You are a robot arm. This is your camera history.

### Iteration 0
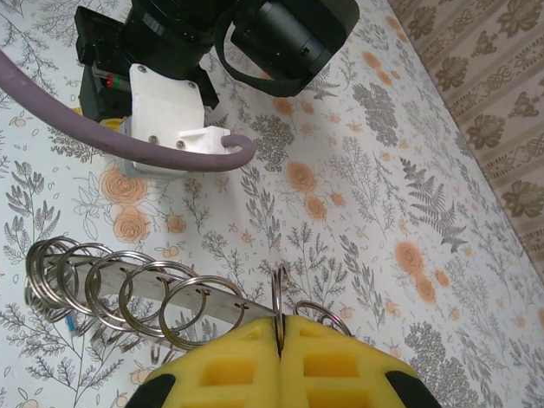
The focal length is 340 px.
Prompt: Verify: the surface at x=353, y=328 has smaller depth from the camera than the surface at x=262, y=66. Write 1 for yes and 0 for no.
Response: 0

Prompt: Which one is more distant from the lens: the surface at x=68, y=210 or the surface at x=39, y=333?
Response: the surface at x=68, y=210


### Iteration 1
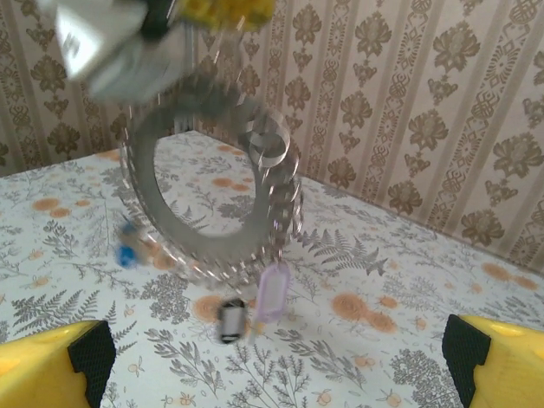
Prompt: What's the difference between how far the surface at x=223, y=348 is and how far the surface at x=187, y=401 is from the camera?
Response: around 5.1 centimeters

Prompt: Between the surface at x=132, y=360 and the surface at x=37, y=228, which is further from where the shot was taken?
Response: the surface at x=37, y=228

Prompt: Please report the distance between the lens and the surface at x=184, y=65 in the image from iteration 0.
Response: around 24.4 centimeters

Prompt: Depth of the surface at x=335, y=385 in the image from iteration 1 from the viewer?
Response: around 33.5 centimeters

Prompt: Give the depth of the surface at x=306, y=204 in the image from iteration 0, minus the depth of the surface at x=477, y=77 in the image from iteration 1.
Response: -12.9 centimeters

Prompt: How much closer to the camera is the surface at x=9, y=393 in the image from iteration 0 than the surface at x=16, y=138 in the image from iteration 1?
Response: 46.6 centimeters

